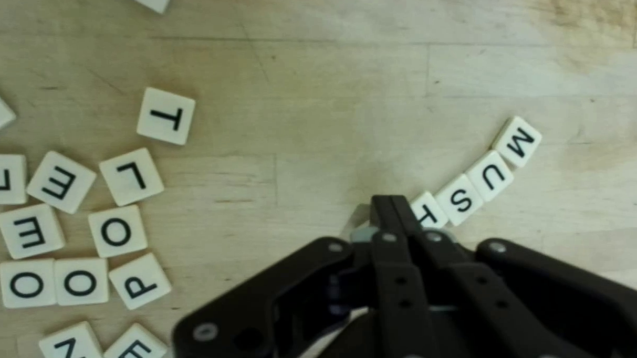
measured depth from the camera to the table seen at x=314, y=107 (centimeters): 16.5
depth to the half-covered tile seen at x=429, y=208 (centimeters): 17.9
